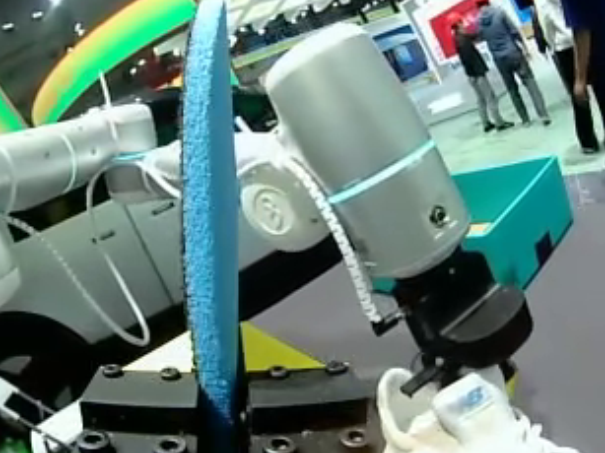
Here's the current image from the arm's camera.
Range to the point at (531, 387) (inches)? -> About 17.2 inches from the camera.
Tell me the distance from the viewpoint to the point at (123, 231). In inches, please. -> Estimated at 96.3 inches.
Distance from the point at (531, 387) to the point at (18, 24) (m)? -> About 7.259 meters apart.
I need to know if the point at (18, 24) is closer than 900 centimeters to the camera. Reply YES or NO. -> YES.
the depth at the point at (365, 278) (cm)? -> The depth is 32.0 centimeters.
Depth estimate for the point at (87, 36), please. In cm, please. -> Approximately 559.6 centimeters.
